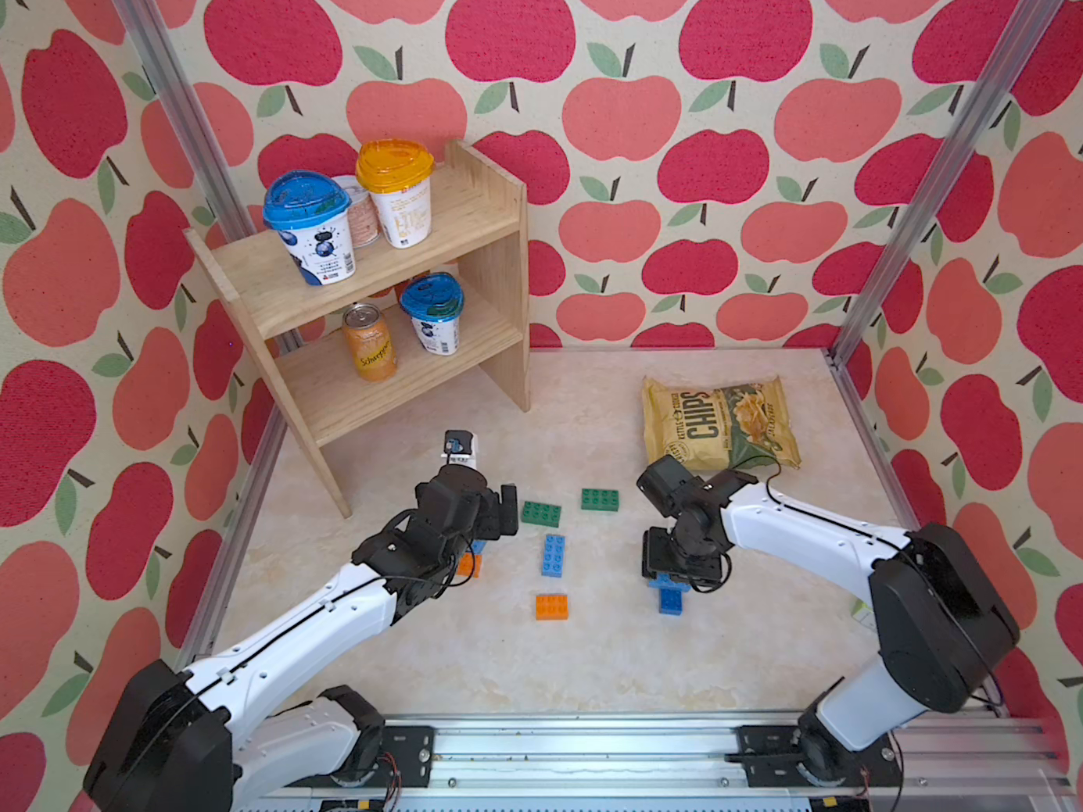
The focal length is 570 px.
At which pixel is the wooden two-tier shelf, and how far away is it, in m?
(482, 217), 0.807 m
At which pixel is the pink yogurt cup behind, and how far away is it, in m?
(364, 227), 0.748 m
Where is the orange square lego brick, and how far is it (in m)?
(548, 607), 0.871 m
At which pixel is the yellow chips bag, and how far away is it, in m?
(712, 428), 1.008 m
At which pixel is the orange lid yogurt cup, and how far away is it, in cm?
(406, 223), 72.9 cm
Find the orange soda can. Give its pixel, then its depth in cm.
(374, 356), 84.8 cm
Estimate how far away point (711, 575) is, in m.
0.789
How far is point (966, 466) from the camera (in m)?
0.907
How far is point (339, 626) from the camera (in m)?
0.513
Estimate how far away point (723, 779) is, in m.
0.740
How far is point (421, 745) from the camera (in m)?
0.762
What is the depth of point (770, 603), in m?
0.894
